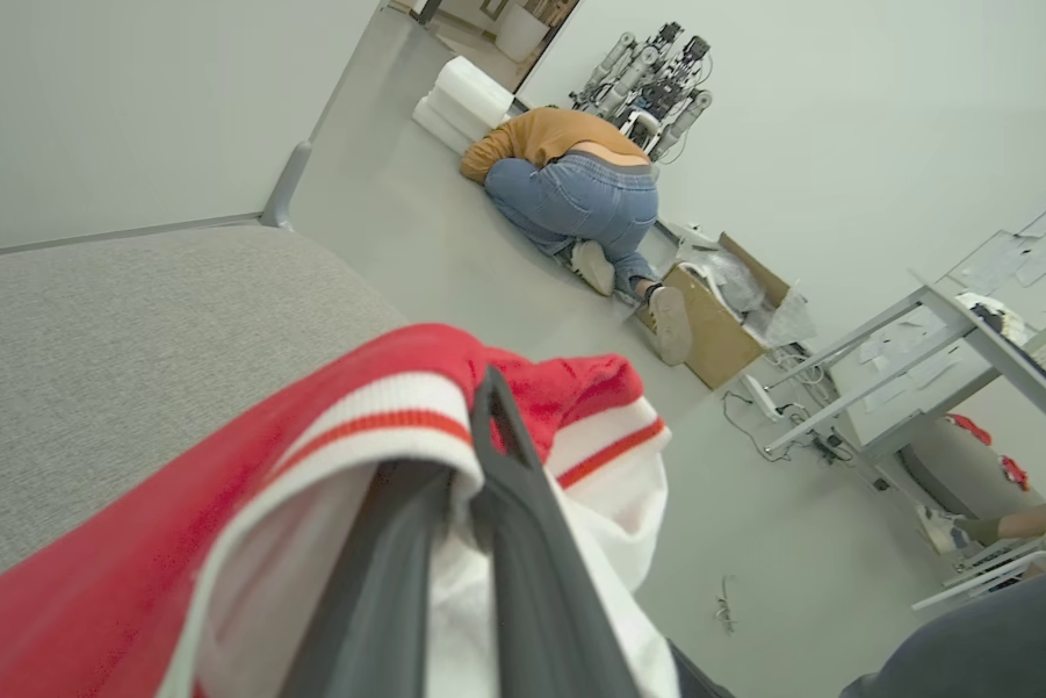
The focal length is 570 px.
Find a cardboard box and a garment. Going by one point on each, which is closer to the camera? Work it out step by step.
Cardboard box: at (726, 350), depth ≈ 201.4 cm
Garment: at (576, 199), depth ≈ 182.6 cm
Comparison: 182.6 < 201.4
Closer: garment
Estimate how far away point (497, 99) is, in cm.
214.2
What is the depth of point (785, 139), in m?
2.614
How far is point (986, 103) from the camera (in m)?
2.249
